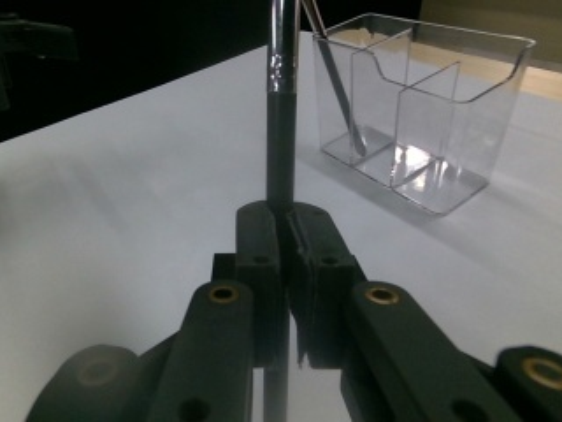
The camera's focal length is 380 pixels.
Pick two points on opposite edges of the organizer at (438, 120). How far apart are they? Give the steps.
Real span ≈ 13.1 cm
Opposite edges: (318, 100), (507, 130)
Apparent span = √((507 - 318)² + (130 - 100)²) = 191 px
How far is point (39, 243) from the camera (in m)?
0.315
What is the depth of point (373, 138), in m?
0.276
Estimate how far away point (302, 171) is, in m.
0.327
